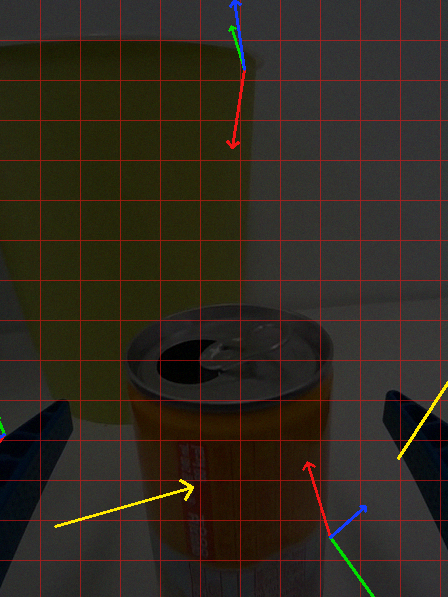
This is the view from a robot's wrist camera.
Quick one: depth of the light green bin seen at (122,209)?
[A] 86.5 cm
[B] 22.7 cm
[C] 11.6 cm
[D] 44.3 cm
B
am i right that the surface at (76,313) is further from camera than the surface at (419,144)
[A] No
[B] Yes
A
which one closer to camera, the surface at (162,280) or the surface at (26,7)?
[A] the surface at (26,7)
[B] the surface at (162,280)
B
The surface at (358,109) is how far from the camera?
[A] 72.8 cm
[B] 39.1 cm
B
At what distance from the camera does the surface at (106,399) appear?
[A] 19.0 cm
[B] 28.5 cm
B
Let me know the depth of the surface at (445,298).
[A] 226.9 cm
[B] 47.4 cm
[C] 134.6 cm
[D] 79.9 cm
B
